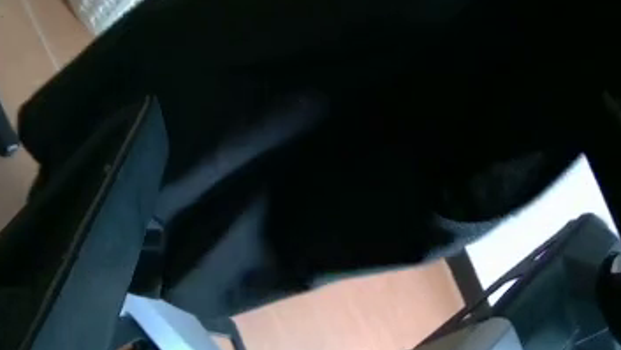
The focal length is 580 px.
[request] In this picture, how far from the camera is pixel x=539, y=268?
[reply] About 0.499 m.
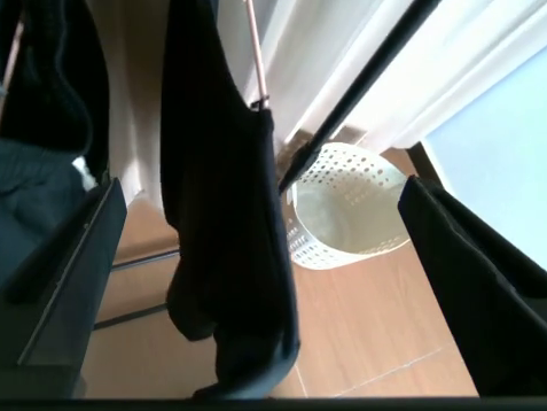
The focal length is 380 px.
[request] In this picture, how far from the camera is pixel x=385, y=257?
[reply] About 1.496 m.
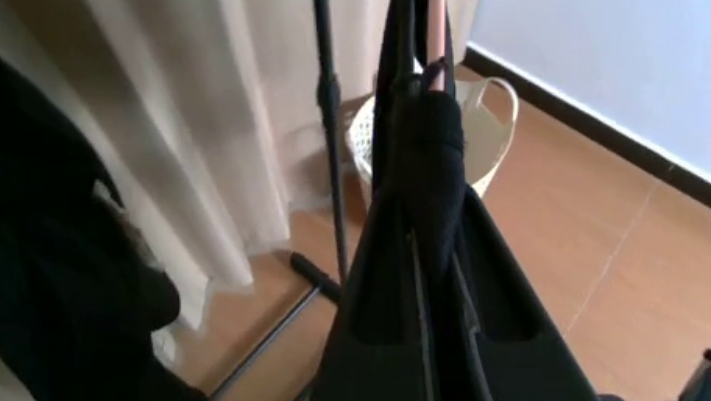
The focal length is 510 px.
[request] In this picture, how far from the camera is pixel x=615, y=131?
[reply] About 1.566 m.
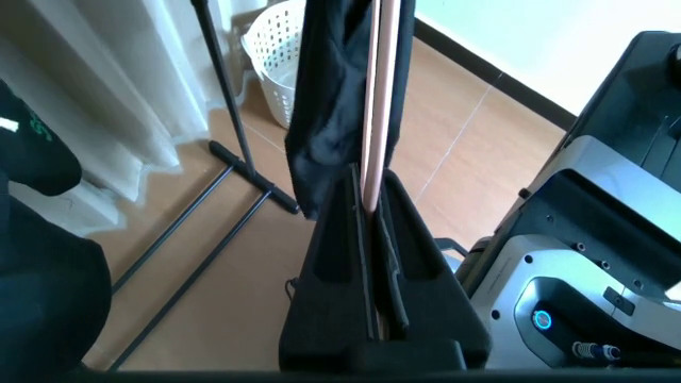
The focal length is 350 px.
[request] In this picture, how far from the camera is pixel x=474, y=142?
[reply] About 1.366 m.
